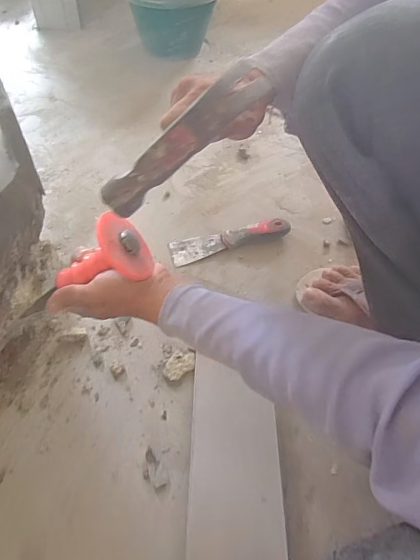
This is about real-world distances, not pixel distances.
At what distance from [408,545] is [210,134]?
22.6 cm

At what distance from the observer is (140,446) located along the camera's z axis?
477 millimetres

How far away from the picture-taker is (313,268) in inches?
24.15

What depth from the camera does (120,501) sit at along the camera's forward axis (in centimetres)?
45.4

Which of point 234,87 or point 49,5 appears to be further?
point 49,5

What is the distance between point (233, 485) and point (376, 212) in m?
0.318

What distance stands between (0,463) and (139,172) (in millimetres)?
409

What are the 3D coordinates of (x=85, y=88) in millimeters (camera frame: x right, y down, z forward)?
(-308, -482, 790)

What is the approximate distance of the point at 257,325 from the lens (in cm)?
32.0

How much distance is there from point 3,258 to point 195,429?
0.299 m

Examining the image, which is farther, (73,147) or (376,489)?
(73,147)

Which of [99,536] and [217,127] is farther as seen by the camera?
[99,536]

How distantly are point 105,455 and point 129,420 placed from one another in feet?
0.145

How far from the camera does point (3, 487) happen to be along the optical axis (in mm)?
440

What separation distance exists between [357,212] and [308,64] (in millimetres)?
136

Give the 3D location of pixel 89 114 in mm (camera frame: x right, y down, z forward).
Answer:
(-277, -384, 743)

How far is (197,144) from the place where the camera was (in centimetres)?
21.4

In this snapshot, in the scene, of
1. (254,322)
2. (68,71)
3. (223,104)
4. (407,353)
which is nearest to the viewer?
(223,104)

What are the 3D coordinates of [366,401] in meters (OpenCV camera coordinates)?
(0.091, 0.066, 0.266)

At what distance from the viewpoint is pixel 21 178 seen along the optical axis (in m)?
0.365

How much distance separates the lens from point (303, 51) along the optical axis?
322mm

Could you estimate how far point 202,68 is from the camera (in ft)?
2.870

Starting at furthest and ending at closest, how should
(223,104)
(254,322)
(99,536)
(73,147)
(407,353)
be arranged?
1. (73,147)
2. (99,536)
3. (254,322)
4. (407,353)
5. (223,104)
